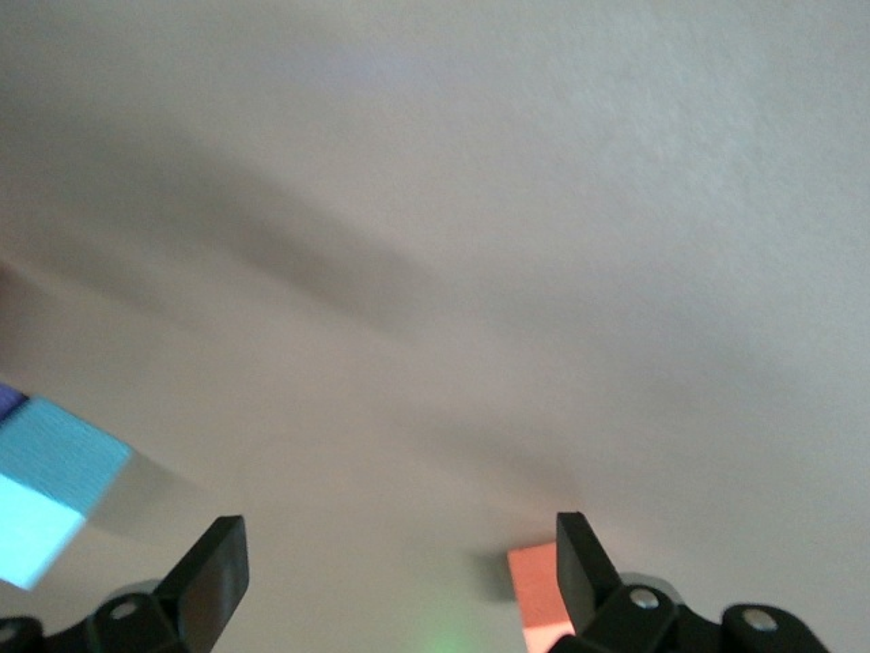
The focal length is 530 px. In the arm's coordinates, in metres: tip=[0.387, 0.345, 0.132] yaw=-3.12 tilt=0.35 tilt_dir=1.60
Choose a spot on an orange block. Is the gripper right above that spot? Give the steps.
Orange block: at (533, 565)
Spot straight below the gripper: (413, 326)
Offset right in the picture ≈ 0.076 m
Offset up in the picture ≈ -0.177 m
Picture right, in the arm's axes = (cos(yaw), sin(yaw)) = (cos(-3.12), sin(-3.12)) = (-1.000, -0.022)
Picture up, in the arm's axes = (-sin(yaw), cos(yaw)) = (0.022, -1.000)
Move = offset right × picture right + offset up × picture up = 0.076 × (-1.000, -0.022) + (-0.177) × (0.022, -1.000) = (-0.080, 0.175) m
Goal = tip + move = (0.387, 0.345) + (-0.080, 0.175) = (0.307, 0.520) m
Length of the move = √((-0.080)² + 0.175²) = 0.192 m
Lined up (within 0.02 m)? 0.192 ≥ 0.02, so no
